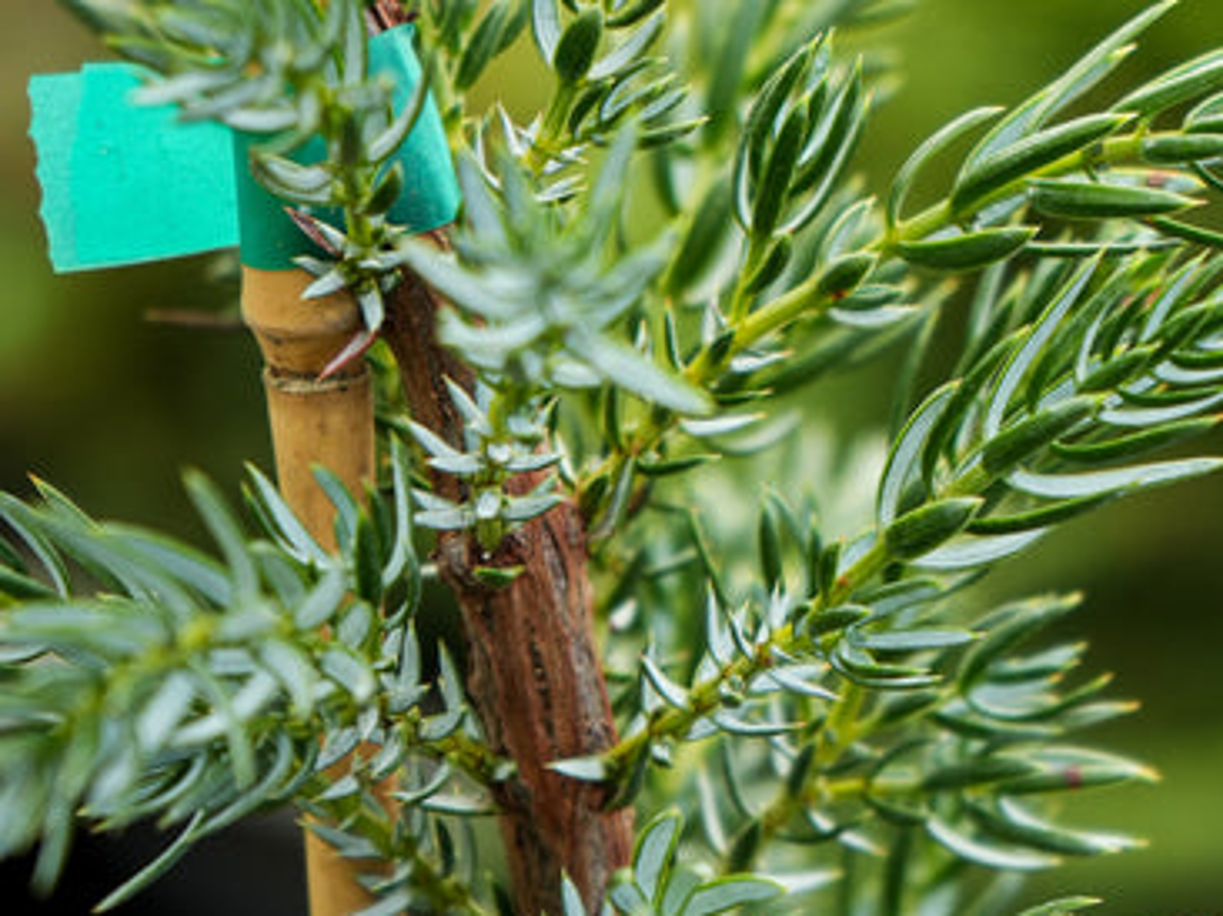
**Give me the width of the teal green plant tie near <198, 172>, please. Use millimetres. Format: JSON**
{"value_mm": 12}

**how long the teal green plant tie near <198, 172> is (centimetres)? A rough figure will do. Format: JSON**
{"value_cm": 3}

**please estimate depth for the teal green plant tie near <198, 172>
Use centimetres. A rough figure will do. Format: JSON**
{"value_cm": 20}

